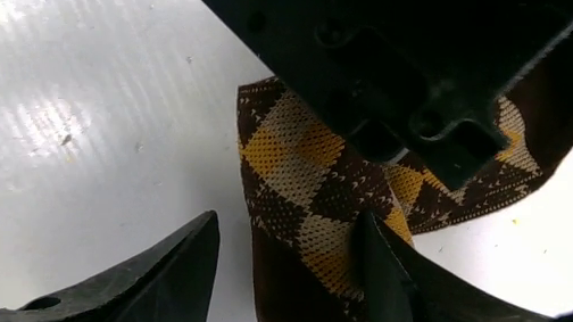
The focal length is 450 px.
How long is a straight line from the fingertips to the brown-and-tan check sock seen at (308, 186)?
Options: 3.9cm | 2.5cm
2.5cm
